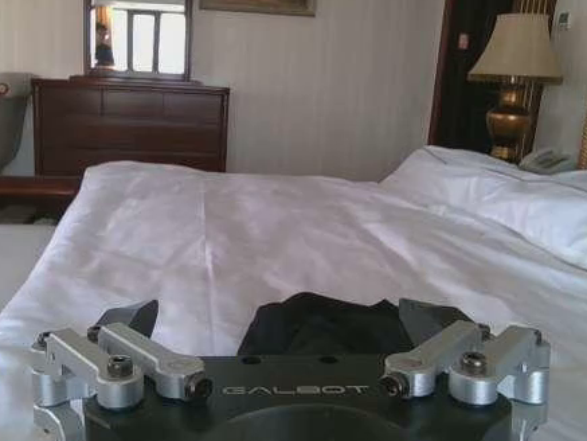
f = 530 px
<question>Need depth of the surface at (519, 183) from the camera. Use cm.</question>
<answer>~138.7 centimeters</answer>
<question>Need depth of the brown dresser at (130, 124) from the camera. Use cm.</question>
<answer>~306.6 centimeters</answer>
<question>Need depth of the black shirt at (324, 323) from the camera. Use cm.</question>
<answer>~67.9 centimeters</answer>
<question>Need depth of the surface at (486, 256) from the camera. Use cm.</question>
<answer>~109.2 centimeters</answer>
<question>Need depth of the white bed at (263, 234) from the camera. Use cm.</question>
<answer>~111.7 centimeters</answer>
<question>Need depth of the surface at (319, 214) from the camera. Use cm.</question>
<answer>~130.7 centimeters</answer>
